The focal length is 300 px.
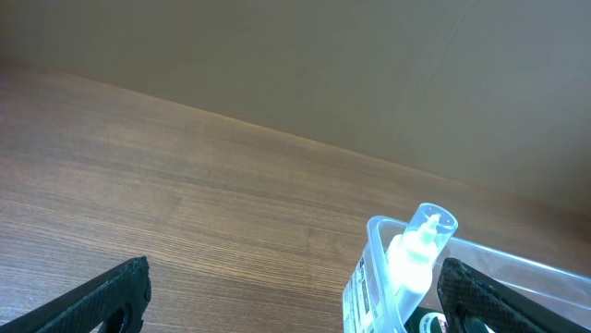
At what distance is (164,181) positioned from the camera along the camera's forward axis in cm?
38.3

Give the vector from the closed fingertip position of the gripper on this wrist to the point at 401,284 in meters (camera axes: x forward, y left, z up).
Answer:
(0.127, -0.079, -0.053)

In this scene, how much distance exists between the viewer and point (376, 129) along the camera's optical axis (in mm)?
623

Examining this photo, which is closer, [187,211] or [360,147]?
[187,211]

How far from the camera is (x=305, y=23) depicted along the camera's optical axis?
1.693 feet

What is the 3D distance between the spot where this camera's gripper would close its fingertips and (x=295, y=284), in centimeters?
22.9

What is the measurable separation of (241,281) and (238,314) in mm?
34

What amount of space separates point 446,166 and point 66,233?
67.9 centimetres

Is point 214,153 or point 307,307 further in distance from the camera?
point 214,153

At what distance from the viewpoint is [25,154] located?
34.8 cm

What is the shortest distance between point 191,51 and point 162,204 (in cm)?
31.9

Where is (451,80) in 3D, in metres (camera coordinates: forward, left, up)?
(0.571, -0.295, 0.165)

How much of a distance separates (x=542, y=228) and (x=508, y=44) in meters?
0.378

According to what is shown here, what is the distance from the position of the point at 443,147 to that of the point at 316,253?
0.439m

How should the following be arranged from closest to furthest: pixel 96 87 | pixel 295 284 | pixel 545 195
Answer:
pixel 295 284 < pixel 96 87 < pixel 545 195

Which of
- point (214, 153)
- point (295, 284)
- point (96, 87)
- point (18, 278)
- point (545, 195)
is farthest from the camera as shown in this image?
point (545, 195)

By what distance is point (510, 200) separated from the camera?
0.695m

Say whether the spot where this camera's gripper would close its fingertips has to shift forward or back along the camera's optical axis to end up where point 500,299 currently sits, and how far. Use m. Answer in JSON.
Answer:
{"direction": "back", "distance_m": 0.027}

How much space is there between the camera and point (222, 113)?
1.969 feet

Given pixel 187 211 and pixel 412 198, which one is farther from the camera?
pixel 412 198

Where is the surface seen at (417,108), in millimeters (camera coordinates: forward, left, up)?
(600, -242, 118)

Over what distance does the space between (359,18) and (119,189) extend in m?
0.453

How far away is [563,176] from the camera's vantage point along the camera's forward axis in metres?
0.690

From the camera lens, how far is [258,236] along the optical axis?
1.148ft

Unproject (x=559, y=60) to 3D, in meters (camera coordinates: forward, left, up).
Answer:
(0.554, -0.489, 0.199)

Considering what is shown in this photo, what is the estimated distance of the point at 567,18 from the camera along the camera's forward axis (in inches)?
20.36

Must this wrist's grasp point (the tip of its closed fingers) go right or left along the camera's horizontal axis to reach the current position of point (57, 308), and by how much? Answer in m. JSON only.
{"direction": "left", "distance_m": 0.049}
